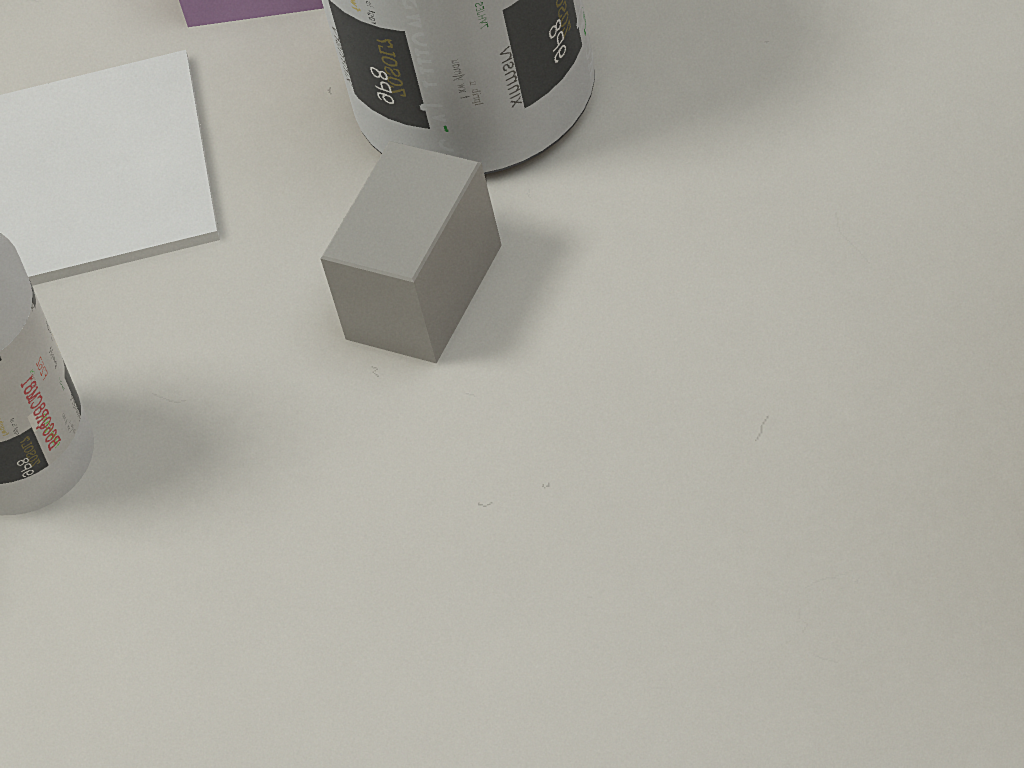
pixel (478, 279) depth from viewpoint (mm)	974
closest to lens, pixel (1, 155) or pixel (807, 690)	pixel (807, 690)
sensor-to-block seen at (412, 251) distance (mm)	938
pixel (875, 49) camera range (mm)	1008
